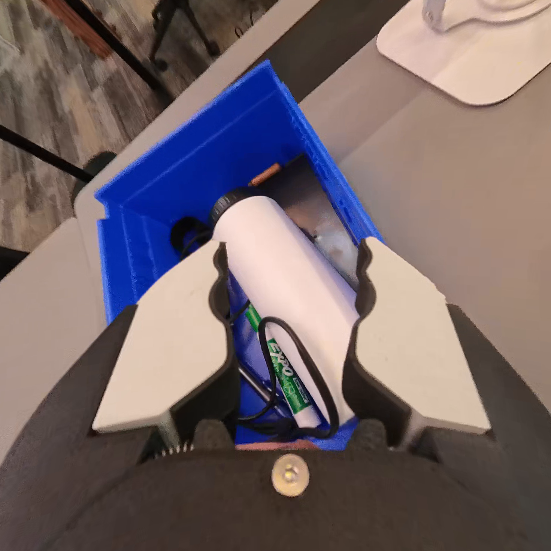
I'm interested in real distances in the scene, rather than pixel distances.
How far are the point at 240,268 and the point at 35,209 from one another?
2.327 meters

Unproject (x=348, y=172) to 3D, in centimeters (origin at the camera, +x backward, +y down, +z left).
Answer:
(-30.3, -10.8, -7.7)

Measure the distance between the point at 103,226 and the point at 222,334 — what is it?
267 millimetres

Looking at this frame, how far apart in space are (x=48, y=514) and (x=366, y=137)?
33.8 cm

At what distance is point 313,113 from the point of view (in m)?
0.343

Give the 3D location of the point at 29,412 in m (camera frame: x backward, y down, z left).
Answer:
(-0.441, 0.185, 0.332)

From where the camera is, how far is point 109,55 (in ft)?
6.927

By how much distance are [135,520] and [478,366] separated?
7.3cm

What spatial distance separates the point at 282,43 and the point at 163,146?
249 millimetres

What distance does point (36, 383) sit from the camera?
1.475 ft

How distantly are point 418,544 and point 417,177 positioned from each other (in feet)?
0.937

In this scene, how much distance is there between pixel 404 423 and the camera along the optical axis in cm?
6.2

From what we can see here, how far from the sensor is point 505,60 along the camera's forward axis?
254 millimetres

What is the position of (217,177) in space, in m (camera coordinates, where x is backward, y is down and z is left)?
(-0.331, -0.108, 0.062)

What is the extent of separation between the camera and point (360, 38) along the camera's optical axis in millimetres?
339

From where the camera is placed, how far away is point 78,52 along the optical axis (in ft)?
7.735

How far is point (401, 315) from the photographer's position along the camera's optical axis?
8.4 cm

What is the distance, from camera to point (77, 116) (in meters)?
2.086
